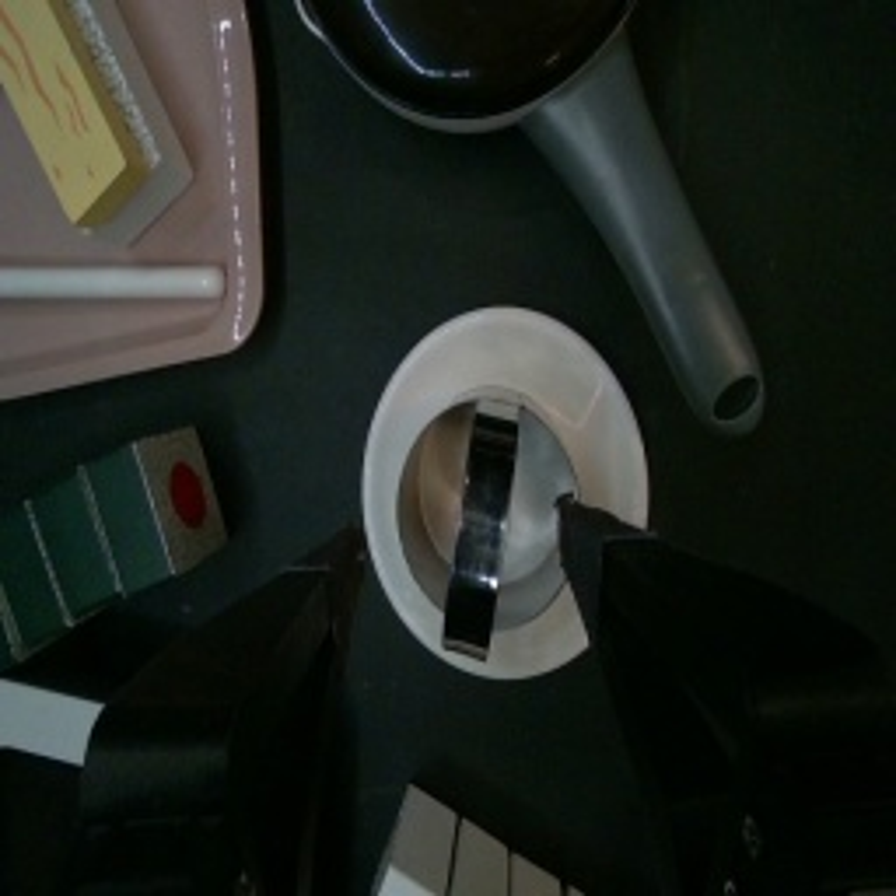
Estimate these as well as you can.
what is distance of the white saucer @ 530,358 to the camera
7.6 in
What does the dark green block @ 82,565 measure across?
0.8 in
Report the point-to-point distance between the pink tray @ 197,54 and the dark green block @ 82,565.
5.9 in
